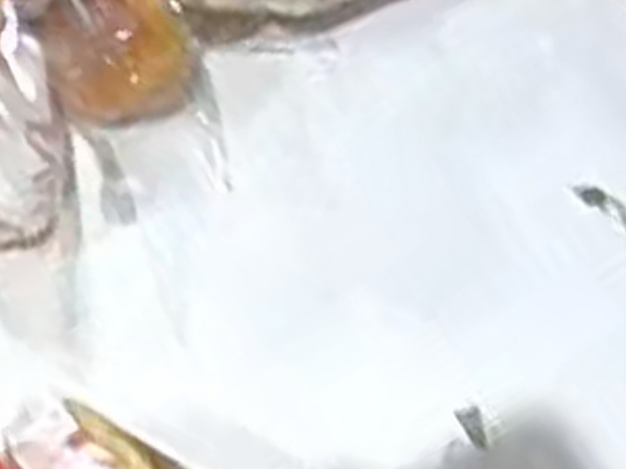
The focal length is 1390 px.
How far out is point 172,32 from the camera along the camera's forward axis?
0.629 m

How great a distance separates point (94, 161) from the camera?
2.154ft

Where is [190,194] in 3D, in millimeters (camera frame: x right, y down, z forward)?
(-59, -19, 664)

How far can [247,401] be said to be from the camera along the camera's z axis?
2.055ft

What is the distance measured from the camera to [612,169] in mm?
691

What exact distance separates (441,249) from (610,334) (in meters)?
0.084

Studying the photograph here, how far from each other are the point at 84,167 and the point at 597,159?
24.8 cm

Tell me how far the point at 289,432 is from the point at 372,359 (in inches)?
2.08

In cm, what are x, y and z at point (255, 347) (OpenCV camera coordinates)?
(-2.7, 5.1, 64.0)

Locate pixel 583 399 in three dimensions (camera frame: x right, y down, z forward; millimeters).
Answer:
(118, 72, 640)

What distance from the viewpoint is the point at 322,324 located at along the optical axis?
2.134 ft

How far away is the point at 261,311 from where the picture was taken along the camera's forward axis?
0.648m

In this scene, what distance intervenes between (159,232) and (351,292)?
0.094 m

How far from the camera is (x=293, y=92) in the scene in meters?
0.690

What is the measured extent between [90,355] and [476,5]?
268mm

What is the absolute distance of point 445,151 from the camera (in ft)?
2.262

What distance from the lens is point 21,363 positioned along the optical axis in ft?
1.992
